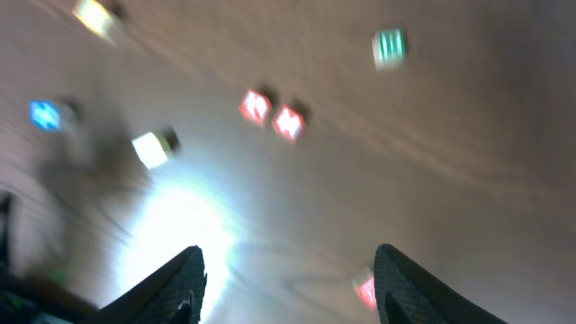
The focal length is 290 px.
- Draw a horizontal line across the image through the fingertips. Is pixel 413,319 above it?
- No.
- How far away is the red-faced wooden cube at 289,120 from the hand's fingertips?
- About 11.5 inches.
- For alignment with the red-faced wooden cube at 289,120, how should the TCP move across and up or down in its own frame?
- Right 0.1 inches, down 1.5 inches.
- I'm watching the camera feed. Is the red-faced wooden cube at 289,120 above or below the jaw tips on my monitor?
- Above.
